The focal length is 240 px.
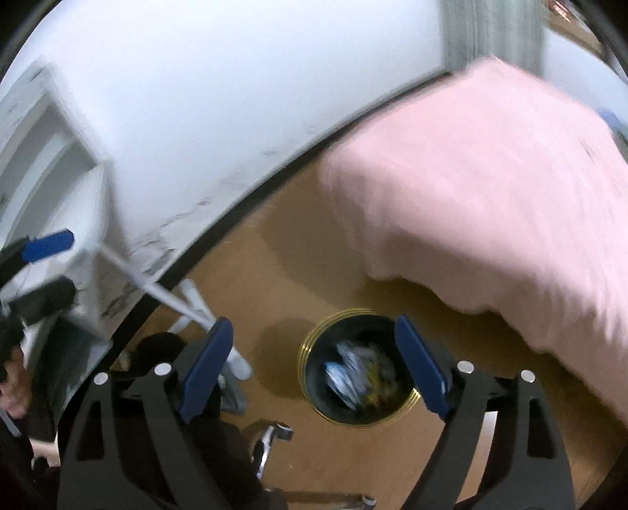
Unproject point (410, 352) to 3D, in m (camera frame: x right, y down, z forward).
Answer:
(0.041, 0.041, 0.091)

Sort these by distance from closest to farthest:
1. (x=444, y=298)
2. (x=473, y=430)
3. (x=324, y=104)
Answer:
(x=473, y=430), (x=444, y=298), (x=324, y=104)

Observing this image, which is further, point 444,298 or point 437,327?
point 437,327

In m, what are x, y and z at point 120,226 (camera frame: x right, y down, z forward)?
(-0.708, -0.108, 0.659)

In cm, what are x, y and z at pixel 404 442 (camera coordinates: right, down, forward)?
(25.4, 52.5, 49.4)

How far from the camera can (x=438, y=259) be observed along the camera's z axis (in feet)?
1.316

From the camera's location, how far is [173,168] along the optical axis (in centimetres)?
71.9

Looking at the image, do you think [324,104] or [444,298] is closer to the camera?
[444,298]

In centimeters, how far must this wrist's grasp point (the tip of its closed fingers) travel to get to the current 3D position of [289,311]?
68.8

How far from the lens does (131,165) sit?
0.586 meters

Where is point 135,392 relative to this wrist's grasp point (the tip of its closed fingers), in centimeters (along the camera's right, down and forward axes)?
(-5.8, 0.6, -7.8)

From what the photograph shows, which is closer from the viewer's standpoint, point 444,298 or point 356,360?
point 444,298

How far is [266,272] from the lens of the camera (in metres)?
0.901

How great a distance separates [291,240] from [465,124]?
0.754m

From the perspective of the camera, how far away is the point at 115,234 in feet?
2.144

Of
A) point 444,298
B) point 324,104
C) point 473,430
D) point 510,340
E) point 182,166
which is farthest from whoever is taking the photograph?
point 324,104

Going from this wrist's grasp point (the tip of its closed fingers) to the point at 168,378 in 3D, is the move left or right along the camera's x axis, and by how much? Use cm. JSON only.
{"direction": "left", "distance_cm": 5.0}

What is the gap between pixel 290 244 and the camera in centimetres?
94.9

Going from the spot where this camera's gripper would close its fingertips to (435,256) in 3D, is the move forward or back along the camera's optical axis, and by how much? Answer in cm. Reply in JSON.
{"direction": "forward", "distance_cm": 27.4}

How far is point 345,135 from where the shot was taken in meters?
1.273

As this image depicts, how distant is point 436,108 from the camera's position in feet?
1.834

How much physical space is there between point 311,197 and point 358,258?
0.389 metres

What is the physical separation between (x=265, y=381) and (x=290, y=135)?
103.0 centimetres

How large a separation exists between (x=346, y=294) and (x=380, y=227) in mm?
370

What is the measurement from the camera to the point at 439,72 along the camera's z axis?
164.3 cm

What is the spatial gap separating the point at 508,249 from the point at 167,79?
0.994 meters

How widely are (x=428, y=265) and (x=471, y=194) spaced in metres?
0.165
